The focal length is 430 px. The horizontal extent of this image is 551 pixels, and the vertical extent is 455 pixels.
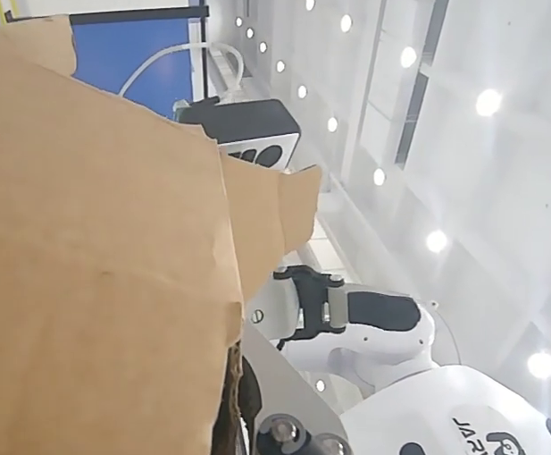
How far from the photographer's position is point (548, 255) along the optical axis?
14.299 ft

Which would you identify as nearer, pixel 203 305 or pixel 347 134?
pixel 203 305

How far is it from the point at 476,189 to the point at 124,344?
5.481m

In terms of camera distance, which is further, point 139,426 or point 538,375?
point 538,375

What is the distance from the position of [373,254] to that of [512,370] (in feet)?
7.614

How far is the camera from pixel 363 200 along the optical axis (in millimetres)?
6656

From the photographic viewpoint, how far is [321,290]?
0.840ft

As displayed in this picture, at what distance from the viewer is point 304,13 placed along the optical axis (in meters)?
7.216

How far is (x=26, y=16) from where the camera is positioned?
2657mm

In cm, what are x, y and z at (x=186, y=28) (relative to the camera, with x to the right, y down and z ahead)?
(-55.8, -121.8, 287.3)

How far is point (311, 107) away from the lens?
7443 mm

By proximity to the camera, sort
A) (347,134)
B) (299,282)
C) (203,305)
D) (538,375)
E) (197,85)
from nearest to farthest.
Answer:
1. (203,305)
2. (299,282)
3. (197,85)
4. (538,375)
5. (347,134)

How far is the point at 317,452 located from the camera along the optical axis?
0.079 metres

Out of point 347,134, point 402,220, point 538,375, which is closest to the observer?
point 538,375

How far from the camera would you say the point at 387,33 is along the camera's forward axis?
594.0 centimetres

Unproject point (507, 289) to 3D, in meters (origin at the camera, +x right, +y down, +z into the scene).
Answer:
(2.396, 0.634, 4.565)

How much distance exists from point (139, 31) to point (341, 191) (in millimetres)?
4630

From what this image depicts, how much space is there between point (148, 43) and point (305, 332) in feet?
9.719

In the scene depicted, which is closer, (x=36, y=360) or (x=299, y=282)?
(x=36, y=360)

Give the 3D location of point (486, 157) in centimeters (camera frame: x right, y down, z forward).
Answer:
(222.6, -71.5, 495.5)

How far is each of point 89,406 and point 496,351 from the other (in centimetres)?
537.0

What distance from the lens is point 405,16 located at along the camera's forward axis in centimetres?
565.2

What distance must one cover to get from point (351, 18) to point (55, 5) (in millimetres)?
4606
